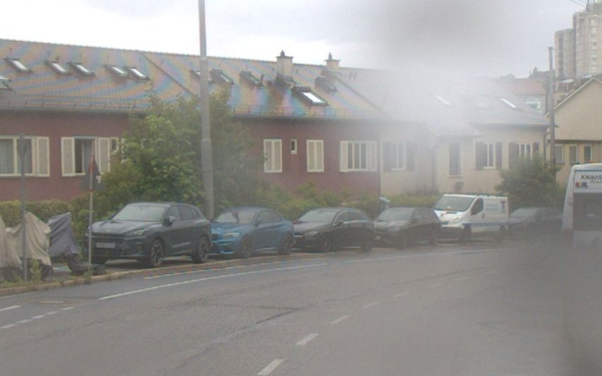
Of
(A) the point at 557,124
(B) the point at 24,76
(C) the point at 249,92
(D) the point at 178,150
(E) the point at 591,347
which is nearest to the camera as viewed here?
(E) the point at 591,347

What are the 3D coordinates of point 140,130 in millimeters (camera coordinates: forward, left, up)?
(40212, 5568, 1925)

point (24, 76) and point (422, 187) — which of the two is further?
point (422, 187)

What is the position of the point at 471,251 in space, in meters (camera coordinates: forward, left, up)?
(43.52, -6.48, -2.31)

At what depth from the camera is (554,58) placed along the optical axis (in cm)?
6018

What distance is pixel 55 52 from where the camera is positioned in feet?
161

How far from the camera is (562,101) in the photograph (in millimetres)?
73564

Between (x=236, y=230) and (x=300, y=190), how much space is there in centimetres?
1534

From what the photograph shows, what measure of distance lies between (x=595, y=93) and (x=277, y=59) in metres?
24.9

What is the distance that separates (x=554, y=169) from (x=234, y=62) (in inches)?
677

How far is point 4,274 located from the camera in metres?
24.0

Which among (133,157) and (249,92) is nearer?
(133,157)

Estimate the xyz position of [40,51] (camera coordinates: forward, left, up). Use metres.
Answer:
(48.43, 10.90, 5.44)

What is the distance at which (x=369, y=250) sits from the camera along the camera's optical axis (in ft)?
133

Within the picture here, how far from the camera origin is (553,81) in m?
60.2

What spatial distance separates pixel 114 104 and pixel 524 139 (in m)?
28.8

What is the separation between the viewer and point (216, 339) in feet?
50.7

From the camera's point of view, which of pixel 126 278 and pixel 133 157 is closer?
pixel 126 278

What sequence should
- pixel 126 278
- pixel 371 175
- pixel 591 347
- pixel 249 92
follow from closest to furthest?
pixel 591 347 < pixel 126 278 < pixel 249 92 < pixel 371 175

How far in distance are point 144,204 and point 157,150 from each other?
839cm

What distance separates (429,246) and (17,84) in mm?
16946

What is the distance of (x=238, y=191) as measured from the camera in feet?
128

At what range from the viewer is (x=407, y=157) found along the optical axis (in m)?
59.6
